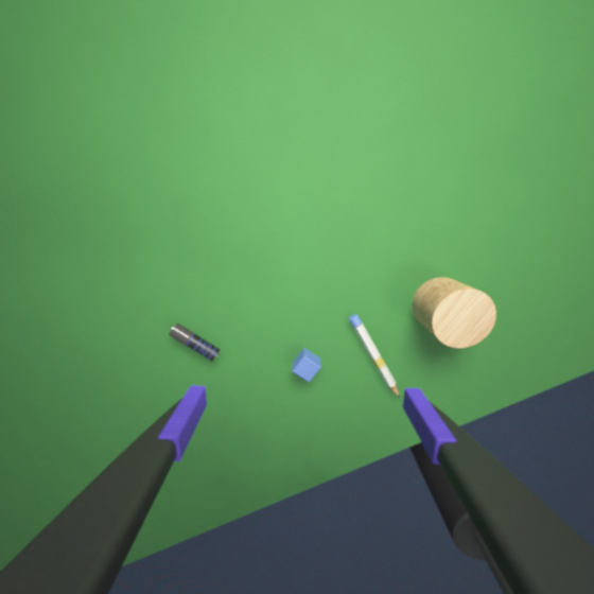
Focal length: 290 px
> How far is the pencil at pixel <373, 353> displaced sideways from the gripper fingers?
Right 7.2 centimeters.
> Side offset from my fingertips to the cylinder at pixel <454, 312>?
Right 12.5 centimeters.
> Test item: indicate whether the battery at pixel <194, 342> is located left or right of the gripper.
Left.
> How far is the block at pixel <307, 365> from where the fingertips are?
12.5 centimeters.
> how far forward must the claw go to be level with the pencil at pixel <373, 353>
12.8 centimeters.
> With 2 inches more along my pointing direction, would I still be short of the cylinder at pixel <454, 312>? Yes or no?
Yes.
